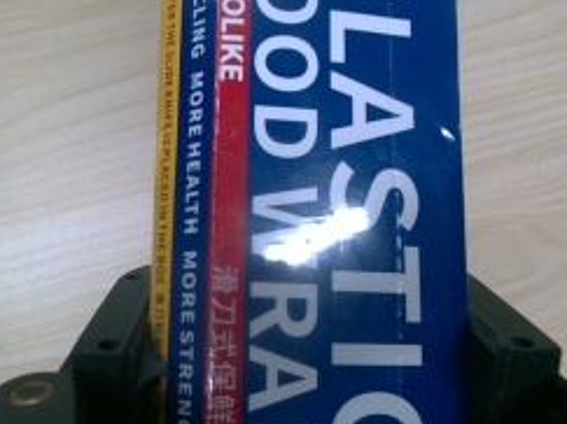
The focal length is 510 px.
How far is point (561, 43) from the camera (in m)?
0.247
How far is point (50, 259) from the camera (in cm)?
21.4
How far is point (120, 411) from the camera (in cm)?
7.1
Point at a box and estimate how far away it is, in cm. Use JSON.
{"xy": [311, 273], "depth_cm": 7.8}
